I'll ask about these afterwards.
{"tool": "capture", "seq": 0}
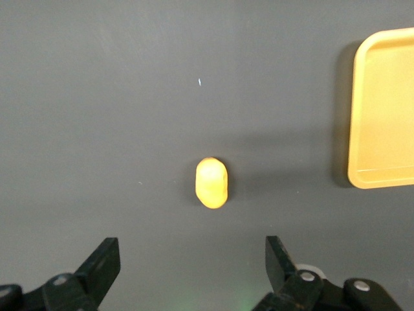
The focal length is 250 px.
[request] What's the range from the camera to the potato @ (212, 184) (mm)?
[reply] 428mm.
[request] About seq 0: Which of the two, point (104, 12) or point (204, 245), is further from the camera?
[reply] Point (204, 245).
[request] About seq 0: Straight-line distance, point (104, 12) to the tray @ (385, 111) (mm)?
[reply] 501mm.
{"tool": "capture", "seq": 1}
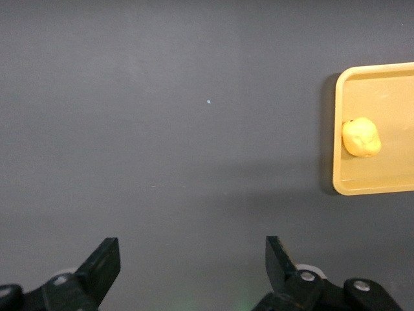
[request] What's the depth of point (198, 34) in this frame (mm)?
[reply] 491mm.
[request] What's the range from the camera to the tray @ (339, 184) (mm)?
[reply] 538mm.
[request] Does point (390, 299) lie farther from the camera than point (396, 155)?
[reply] Nope.
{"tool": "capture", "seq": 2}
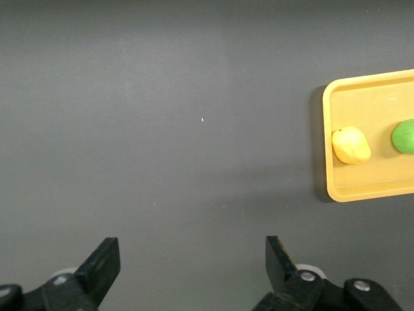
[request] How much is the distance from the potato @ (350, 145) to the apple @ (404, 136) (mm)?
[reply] 123mm.
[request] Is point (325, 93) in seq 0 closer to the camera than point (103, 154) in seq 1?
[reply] Yep.
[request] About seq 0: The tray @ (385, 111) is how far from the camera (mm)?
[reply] 438mm.
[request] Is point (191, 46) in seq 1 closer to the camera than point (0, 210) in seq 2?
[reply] Yep.
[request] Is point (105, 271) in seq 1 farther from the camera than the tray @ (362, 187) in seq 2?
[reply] Nope.
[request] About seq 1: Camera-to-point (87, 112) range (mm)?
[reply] 522mm.
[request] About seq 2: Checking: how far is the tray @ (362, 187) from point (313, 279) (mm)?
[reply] 556mm.
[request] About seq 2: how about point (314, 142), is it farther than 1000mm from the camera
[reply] Nope.
